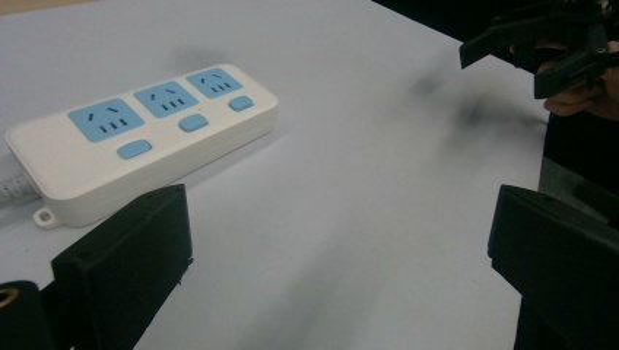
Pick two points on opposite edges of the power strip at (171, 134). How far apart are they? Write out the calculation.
Physical size: about 16.4 cm
Edge pixels: (31, 181), (276, 100)
Size in the image = sqrt((276 - 31)^2 + (181 - 100)^2) = 258 px
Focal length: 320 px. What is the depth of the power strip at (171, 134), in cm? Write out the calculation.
Depth = focal length * physical size / size in the image = 320 * 16.4 / 258 = 20.3 cm
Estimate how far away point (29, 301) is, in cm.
4.8
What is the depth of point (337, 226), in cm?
22.6
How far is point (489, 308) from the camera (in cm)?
20.9
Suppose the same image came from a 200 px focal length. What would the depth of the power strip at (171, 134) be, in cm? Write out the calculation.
Depth = focal length * physical size / size in the image = 200 * 16.4 / 258 = 12.7 cm
